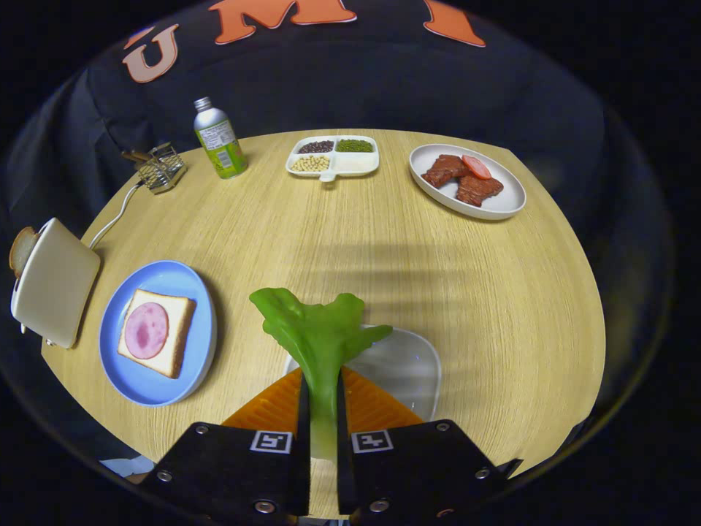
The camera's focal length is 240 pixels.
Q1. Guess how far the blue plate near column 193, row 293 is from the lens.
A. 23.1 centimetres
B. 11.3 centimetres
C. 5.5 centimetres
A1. A

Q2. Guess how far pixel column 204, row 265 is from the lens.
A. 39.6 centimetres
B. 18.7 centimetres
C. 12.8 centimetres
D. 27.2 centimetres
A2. D

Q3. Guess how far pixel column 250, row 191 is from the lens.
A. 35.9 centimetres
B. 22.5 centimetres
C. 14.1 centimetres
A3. A

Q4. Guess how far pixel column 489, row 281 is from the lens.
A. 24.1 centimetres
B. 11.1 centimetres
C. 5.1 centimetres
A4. A

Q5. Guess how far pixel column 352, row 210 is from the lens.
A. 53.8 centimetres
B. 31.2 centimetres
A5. B

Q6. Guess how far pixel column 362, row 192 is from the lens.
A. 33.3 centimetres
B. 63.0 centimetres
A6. A

